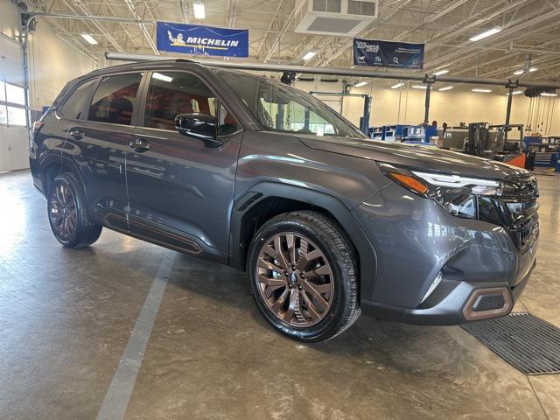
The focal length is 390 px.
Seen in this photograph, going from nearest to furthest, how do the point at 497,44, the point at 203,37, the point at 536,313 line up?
the point at 536,313
the point at 203,37
the point at 497,44

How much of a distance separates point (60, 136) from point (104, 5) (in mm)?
15153

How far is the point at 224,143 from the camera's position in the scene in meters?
2.48

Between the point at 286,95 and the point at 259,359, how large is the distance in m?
2.00

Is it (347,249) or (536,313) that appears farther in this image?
(536,313)

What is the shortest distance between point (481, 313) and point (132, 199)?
8.13 ft

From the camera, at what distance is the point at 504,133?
632 inches

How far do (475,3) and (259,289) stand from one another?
48.9 ft

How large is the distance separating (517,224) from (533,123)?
117 ft

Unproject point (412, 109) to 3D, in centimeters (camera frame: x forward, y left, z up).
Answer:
(2928, -1000, 756)

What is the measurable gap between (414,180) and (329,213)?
1.68 feet

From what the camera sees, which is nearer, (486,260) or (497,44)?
(486,260)

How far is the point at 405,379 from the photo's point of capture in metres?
2.02

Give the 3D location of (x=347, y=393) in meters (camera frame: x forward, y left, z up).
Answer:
(1.88, -0.33, -0.89)

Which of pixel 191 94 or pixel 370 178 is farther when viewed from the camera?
pixel 191 94

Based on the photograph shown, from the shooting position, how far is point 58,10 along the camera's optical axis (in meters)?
15.8

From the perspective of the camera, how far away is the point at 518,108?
102 feet

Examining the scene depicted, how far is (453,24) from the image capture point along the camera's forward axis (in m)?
15.8

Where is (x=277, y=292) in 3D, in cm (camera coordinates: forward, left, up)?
(240, 1, -51)

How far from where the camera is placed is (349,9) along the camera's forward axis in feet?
35.4

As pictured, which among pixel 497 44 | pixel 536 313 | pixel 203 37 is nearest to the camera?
pixel 536 313

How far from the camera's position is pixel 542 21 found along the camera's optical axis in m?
14.3

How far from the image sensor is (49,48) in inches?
627
